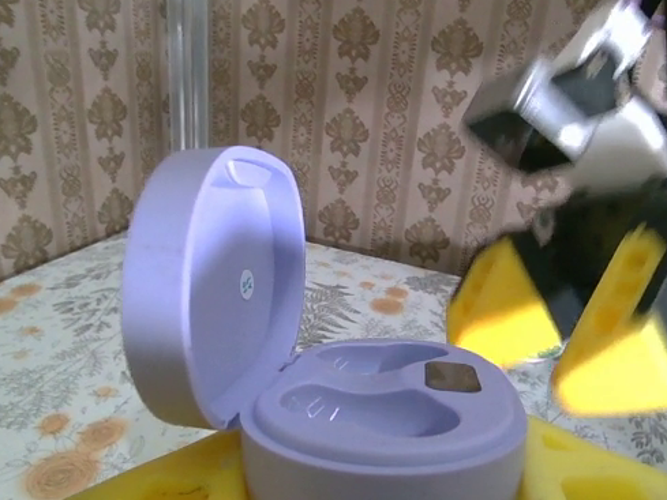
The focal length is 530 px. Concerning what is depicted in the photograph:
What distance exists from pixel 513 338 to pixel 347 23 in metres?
0.610

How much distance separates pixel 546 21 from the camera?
2.076ft

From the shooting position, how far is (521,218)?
2.357 feet

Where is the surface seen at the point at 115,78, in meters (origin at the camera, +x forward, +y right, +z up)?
(0.728, -0.287, 0.227)

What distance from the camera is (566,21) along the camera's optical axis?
0.624 metres

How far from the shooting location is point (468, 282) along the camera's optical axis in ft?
0.806

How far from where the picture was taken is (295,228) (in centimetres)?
10.9

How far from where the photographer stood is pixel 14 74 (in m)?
0.598

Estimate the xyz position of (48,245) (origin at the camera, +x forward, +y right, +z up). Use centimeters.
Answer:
(68.2, -35.0, 0.5)

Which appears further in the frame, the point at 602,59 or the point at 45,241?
the point at 45,241

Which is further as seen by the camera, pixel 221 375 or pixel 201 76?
pixel 201 76

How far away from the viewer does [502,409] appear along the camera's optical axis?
2.74 inches

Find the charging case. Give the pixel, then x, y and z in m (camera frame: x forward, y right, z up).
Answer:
[374, 446], at (0.058, 0.005, -0.022)

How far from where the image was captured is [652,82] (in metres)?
0.576

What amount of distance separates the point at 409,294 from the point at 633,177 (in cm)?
46.5

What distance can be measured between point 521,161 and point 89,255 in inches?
24.32

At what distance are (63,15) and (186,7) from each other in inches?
7.74

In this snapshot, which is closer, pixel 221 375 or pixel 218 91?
pixel 221 375
